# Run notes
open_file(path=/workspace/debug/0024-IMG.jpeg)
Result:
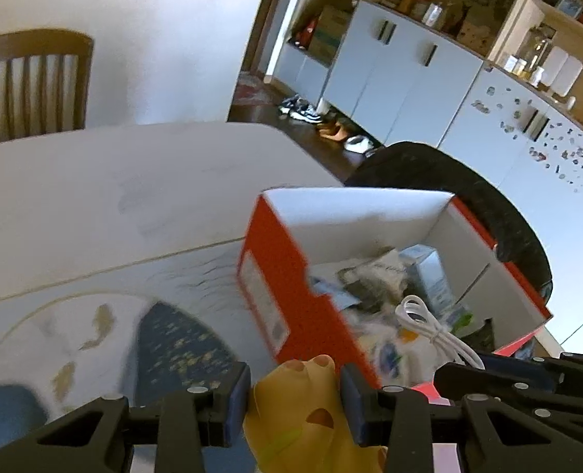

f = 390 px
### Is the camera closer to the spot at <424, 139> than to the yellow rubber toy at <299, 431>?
no

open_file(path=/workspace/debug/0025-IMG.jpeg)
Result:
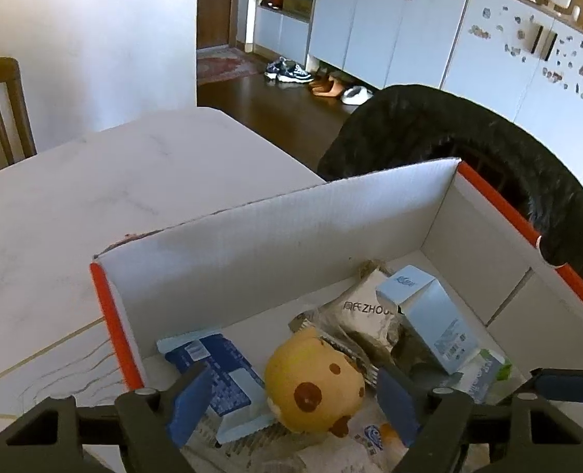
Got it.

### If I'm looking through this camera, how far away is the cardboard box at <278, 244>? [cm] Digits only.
25.7

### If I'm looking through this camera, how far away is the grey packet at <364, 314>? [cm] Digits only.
26.7

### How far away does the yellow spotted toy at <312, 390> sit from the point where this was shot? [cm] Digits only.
16.5

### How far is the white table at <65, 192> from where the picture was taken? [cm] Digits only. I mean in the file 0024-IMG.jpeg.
42.8

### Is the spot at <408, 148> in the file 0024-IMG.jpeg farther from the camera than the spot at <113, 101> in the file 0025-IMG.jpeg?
no

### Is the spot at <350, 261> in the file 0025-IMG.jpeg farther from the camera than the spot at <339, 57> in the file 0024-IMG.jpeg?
no

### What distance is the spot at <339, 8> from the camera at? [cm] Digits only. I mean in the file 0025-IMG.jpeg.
204.6

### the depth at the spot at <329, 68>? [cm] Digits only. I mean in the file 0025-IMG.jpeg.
241.7

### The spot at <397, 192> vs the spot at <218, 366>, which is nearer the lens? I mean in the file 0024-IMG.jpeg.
spot at <218, 366>

